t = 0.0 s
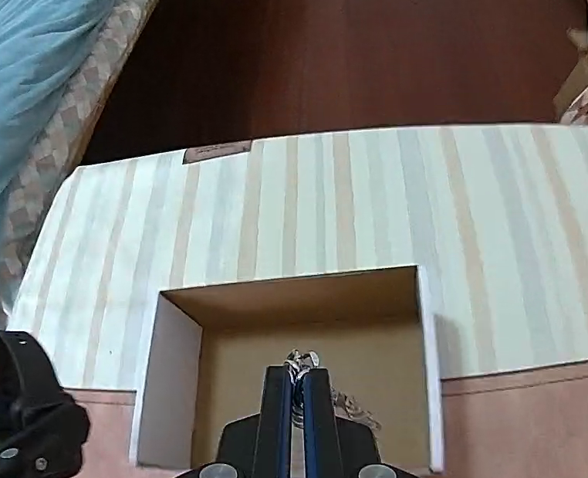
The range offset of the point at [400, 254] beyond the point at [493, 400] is 7.4 centimetres.
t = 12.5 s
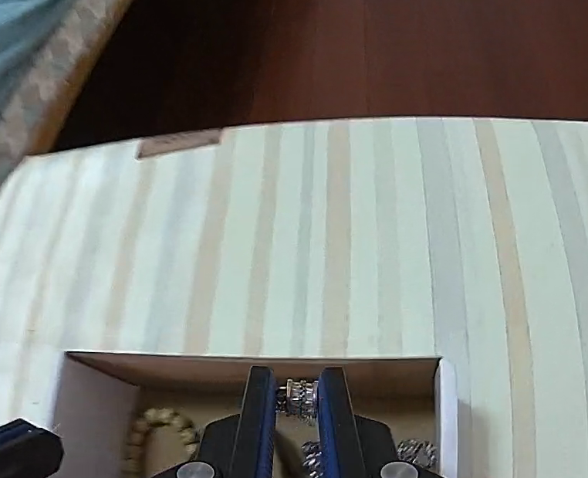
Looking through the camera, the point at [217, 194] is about 31.6 centimetres away.
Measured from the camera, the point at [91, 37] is 60.5 centimetres away.
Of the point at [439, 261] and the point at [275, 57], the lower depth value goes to the point at [439, 261].
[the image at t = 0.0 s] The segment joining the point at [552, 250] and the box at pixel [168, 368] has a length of 29.0 centimetres.
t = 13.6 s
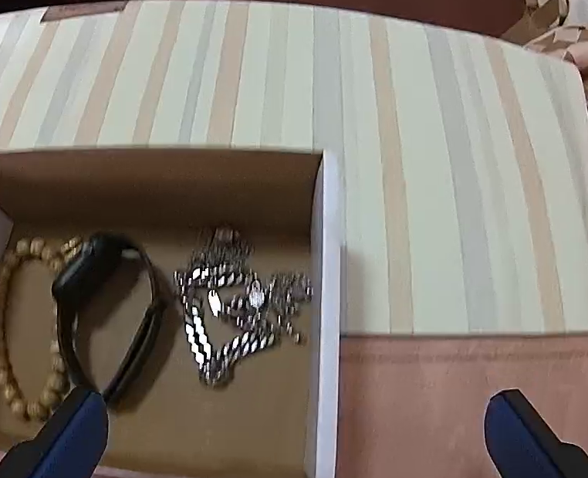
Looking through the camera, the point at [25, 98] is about 27.6 centimetres away.
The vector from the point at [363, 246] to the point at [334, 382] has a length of 10.5 centimetres.
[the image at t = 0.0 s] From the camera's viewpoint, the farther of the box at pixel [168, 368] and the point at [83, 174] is the point at [83, 174].
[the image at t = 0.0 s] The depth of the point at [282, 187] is 41.8 centimetres.
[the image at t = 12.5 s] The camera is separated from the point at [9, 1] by 46.7 centimetres.
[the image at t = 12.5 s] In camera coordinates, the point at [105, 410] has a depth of 22.5 centimetres.
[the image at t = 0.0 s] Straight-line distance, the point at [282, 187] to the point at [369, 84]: 78.3 centimetres.
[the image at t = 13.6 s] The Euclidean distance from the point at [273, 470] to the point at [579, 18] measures 84.3 centimetres.
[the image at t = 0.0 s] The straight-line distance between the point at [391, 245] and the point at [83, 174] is 36.3 centimetres.
